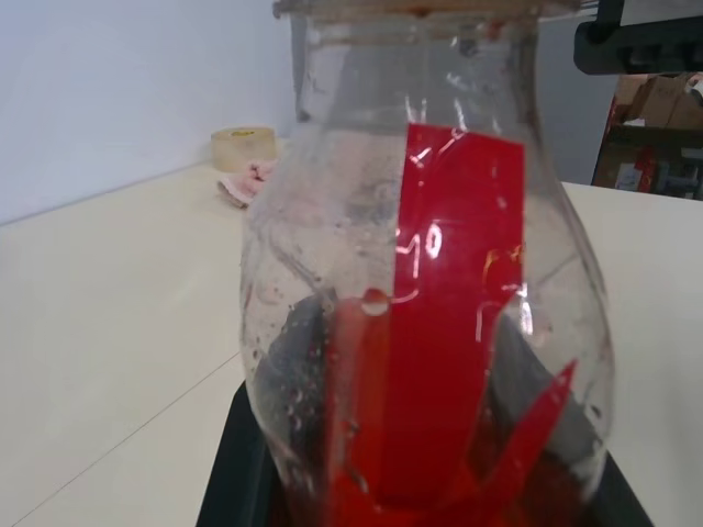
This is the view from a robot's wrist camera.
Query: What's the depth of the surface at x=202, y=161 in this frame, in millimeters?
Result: Estimated at 718mm.
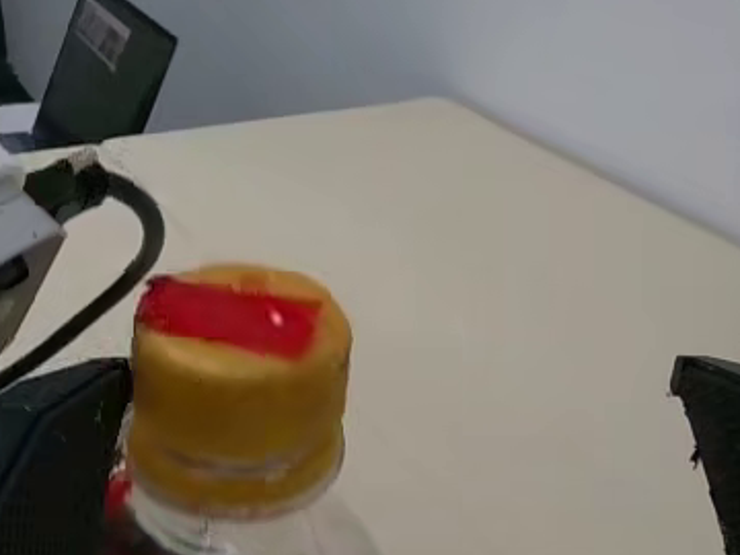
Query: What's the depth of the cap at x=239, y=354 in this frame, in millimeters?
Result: Estimated at 101mm.
